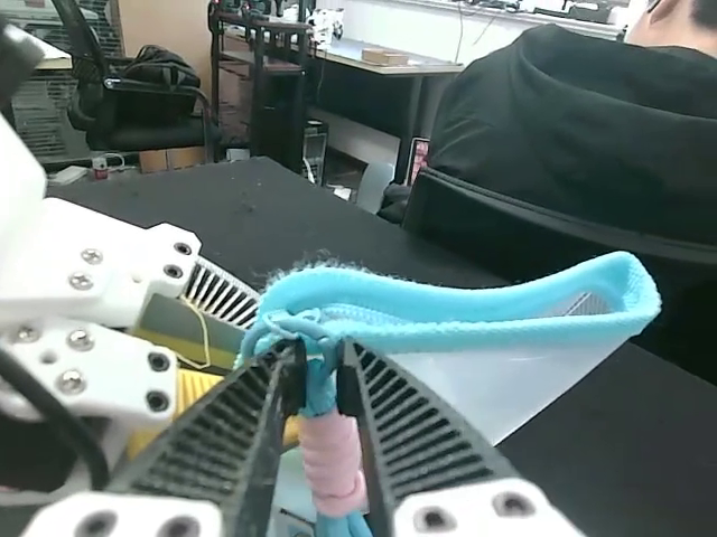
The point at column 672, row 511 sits 31.3 cm from the camera.
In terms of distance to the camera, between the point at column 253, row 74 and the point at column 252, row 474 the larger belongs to the point at column 253, row 74.
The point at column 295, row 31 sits 234.0 cm from the camera.
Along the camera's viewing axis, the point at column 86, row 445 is 11.1 cm out.
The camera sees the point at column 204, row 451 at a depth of 8.9 cm.
